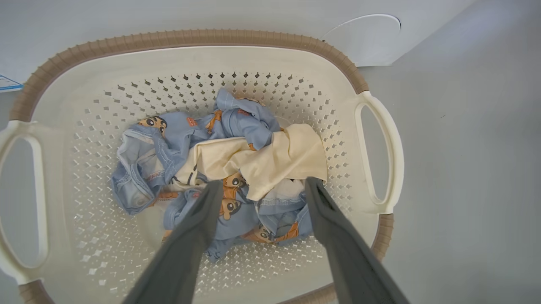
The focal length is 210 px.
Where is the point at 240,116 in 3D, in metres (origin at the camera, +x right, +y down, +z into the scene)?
(-0.031, -0.033, 0.218)

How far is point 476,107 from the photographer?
0.39 metres

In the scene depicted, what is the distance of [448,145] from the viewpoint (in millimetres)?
361

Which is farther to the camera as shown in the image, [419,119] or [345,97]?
[419,119]

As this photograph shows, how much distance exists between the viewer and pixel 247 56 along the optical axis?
0.614 feet

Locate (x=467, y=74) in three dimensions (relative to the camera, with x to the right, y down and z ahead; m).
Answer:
(0.397, -0.148, 0.399)

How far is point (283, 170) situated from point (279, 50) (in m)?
0.11

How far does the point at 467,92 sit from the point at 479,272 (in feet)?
1.08

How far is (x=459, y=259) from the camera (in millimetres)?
332

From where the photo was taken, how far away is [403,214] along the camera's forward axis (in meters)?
0.33

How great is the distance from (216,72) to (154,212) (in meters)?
0.17

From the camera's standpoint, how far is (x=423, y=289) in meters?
0.31

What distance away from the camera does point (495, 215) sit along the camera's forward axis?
0.36 m

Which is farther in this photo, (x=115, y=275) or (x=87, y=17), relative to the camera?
(x=115, y=275)

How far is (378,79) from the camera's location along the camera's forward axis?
35.4cm

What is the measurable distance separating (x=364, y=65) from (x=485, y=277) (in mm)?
422

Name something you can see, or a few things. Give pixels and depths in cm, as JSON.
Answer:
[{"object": "clothes", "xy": [253, 156], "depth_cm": 21.7}, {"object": "basket", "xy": [190, 35], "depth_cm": 17.2}]

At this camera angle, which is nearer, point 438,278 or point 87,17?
point 87,17
